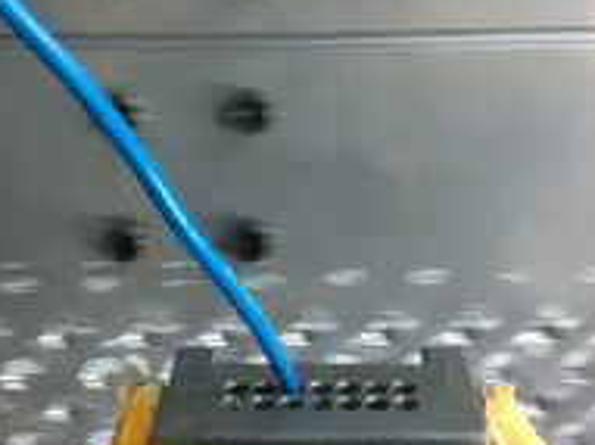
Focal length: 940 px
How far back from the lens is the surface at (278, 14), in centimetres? The surface at (278, 14) appears at a camera distance of 21.1 centimetres.
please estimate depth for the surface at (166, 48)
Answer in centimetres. Relative to the camera, the surface at (166, 48) sits at a depth of 21.3 centimetres.
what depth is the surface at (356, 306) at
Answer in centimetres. From the viewpoint of this photo, the surface at (356, 306) is 22.9 centimetres away.
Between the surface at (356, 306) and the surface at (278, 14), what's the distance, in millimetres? As the crow flies, the surface at (356, 306) to the surface at (278, 14) is 71 millimetres.
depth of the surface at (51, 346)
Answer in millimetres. The surface at (51, 346) has a depth from the camera of 232 millimetres.
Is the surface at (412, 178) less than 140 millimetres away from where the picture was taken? No.
